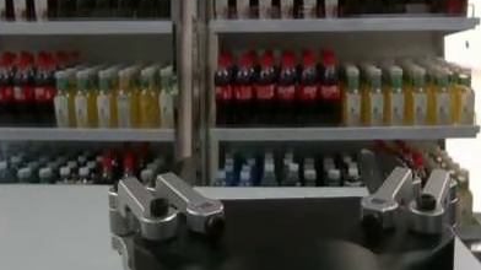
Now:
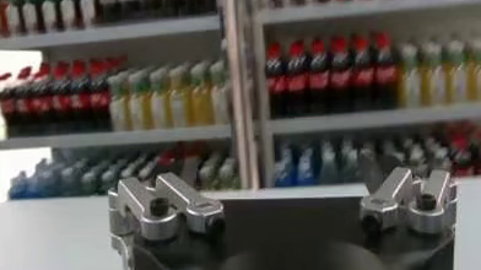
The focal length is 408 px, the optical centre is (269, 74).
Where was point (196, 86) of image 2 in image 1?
[145, 88]
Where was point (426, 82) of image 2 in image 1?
[366, 102]
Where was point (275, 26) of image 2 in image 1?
[228, 35]
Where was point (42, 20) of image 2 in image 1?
out of view
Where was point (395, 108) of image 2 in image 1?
[336, 125]
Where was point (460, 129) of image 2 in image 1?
[396, 149]
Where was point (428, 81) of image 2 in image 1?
[369, 101]
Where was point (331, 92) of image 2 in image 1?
[277, 104]
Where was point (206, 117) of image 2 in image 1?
[152, 119]
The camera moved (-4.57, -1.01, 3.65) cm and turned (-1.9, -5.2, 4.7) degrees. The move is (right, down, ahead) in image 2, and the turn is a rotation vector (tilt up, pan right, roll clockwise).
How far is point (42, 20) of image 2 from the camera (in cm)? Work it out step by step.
Match in image 1: out of view, so can't triangulate
Estimated depth: about 143.3 cm
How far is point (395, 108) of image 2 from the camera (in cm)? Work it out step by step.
Match in image 1: (336, 125)
Lens distortion: small
Corrected for the turn = (336, 125) rotated by (1.9, 5.2, -4.7) degrees = (378, 105)
Disparity in x = 378 - 395 = -17 px
Pixels from centre = 378 - 269 = 109 px
Depth = (focal length * move right - pixels from centre * move ahead) / disparity = (408 * (-4.57) - 109 * 3.65) / (-17) = (-1864.56 - 397.85) / (-17) = -2262.41 / (-17) = 133.1 cm
